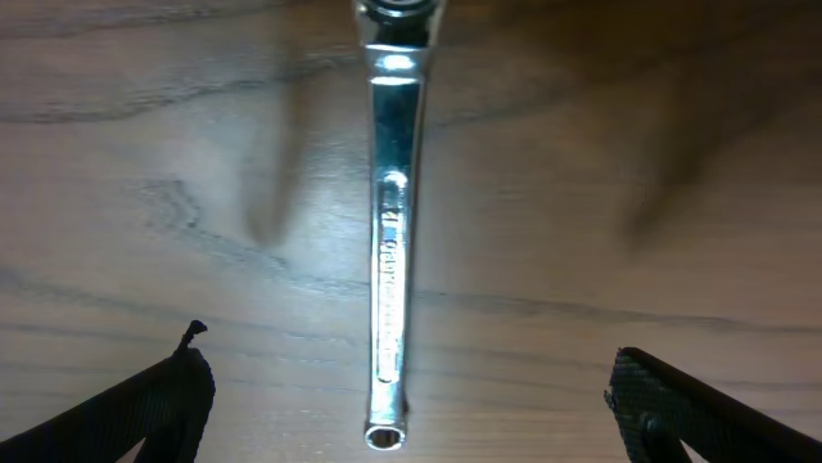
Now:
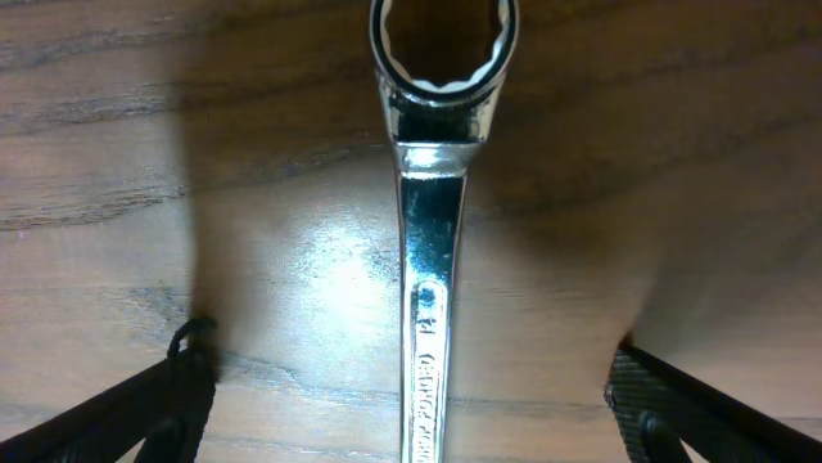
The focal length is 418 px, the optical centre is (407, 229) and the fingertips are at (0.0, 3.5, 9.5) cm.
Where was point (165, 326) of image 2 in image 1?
[175, 216]
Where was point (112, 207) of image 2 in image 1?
[133, 105]
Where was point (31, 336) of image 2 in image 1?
[60, 222]
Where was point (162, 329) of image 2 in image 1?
[172, 219]
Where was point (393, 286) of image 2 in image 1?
[366, 183]
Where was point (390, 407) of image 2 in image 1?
[364, 297]
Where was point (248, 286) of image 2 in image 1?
[246, 181]
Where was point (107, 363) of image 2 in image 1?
[126, 249]
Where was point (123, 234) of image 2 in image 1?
[142, 130]
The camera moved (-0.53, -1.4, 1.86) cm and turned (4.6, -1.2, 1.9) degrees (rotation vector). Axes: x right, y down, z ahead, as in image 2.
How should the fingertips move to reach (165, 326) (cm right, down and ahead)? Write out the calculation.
Match in image 1: (175, 216)
Lens distortion: small
Corrected for the turn = (175, 216) rotated by (-4.6, 1.2, -1.9) degrees = (186, 257)
Parallax in y = 257 − 326 = -69 px
Pixels from centre = 257 − 229 = 28 px
Depth = (focal length × move down − pixels from centre × move ahead) / parallax = (418 × (-1.4) − 28 × 1.86) / (-69) = (-585.2 − 52.08) / (-69) = -637.28 / (-69) = 9.2 cm
Right of the camera = (x − centre x) × depth / focal length = (165 − 407) × 9.2 / 418 = -5.3 cm
Down from the camera = (y − centre y) × depth / focal length = (326 − 229) × 9.2 / 418 = 2.1 cm
From the fingertips = (right, down, depth) − fingertips = (-5.3, 2.1, 9.2) − (0.0, 3.5, 9.5) = (-5.3, -1.4, -0.3) cm
Would closing now pinch that exact spot? no
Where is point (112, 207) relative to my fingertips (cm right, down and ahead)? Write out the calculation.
Match in image 1: (133, 105)
Lens distortion: small
Corrected for the turn = (133, 105) rotated by (-4.6, 1.2, -1.9) degrees = (147, 151)
Parallax in y = 151 − 207 = -56 px
Pixels from centre = 151 − 229 = -78 px
Depth = (focal length × move down − pixels from centre × move ahead) / parallax = (418 × (-1.4) − (-78) × 1.86) / (-56) = (-585.2 − (-145.08)) / (-56) = -440.12 / (-56) = 7.9 cm
Right of the camera = (x − centre x) × depth / focal length = (112 − 407) × 7.9 / 418 = -5.6 cm
Down from the camera = (y − centre y) × depth / focal length = (207 − 229) × 7.9 / 418 = -0.4 cm
From the fingertips = (right, down, depth) − fingertips = (-5.6, -0.4, 7.9) − (0.0, 3.5, 9.5) = (-5.6, -3.9, -1.6) cm
Would closing now pinch that exact spot? no
